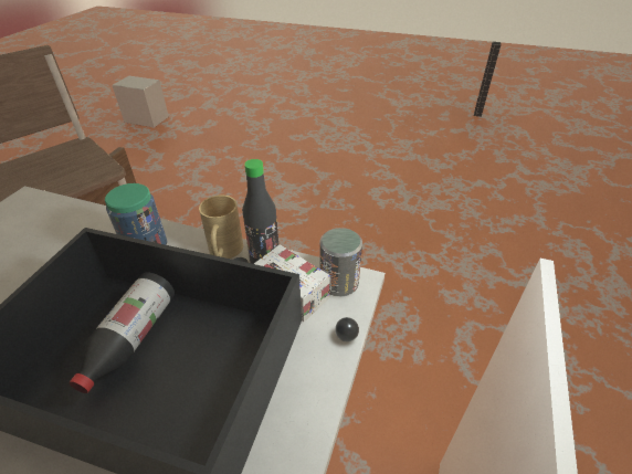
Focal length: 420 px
Question: How far back from the lens is the spot at (x=137, y=234)?
A) 31.2 inches B) 65.0 inches C) 135.3 inches
Answer: A) 31.2 inches

Question: How far back from the lens is the bottle at (x=123, y=329)?
A) 25.2 inches B) 42.1 inches
Answer: A) 25.2 inches

Question: How far back from the lens is the spot at (x=99, y=456)?
A) 67.9 inches B) 20.3 inches C) 124.2 inches D) 37.1 inches
Answer: B) 20.3 inches

Question: How far back from the lens is the ball at (x=347, y=329)?
A) 26.4 inches B) 13.6 inches
Answer: A) 26.4 inches

Question: How far back from the lens is the can at (x=341, y=260)?
A) 43.9 inches B) 27.6 inches
Answer: B) 27.6 inches

